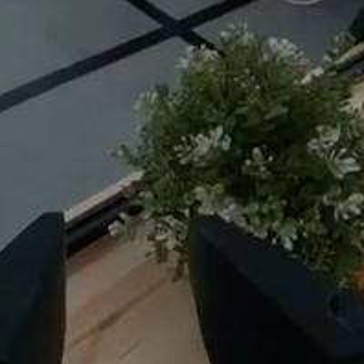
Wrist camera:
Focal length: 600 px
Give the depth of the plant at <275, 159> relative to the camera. Around 357 millimetres.
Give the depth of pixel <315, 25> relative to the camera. Around 2477 millimetres.
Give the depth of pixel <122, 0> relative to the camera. Around 2433 millimetres.
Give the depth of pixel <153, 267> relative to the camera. Around 507 millimetres.
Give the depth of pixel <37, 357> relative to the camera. Around 77 millimetres.
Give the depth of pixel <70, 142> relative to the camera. Around 1825 millimetres.
